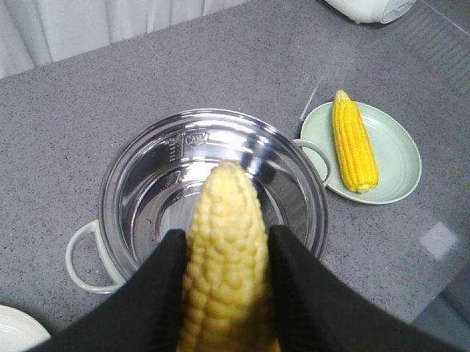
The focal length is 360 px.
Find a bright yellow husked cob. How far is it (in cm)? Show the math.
Position in the image: (237, 243)
Edges: (188, 256), (267, 256)
Size in the image = 267 − 188 = 79 px
Physical size ≈ 2.2 cm
Distance from the camera = focal length × physical size ÷ size in the image = 360 × 2.2 ÷ 79 = 10.0 cm
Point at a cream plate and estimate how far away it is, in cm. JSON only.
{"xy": [395, 149], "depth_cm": 61.7}
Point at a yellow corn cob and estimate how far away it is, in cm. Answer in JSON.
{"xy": [360, 170], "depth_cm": 54.0}
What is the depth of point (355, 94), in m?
0.694
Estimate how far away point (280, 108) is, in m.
0.645
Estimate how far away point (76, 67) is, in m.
0.621
